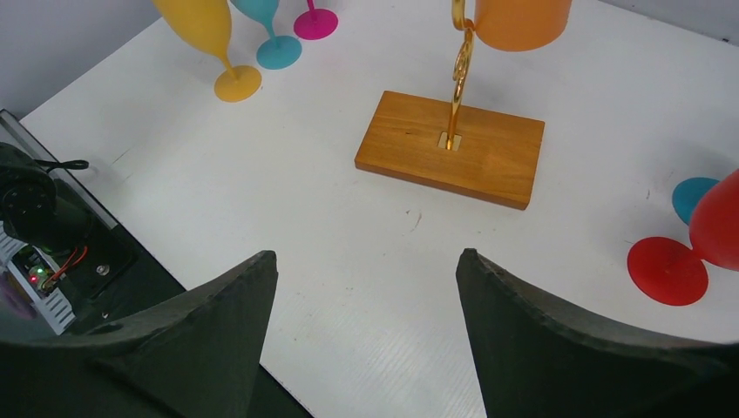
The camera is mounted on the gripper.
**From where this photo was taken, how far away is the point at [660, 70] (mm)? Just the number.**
510

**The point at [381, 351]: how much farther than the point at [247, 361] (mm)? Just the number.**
272

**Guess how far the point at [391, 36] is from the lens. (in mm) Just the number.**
593

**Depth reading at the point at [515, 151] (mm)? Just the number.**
451

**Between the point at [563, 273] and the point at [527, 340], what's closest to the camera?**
point at [527, 340]

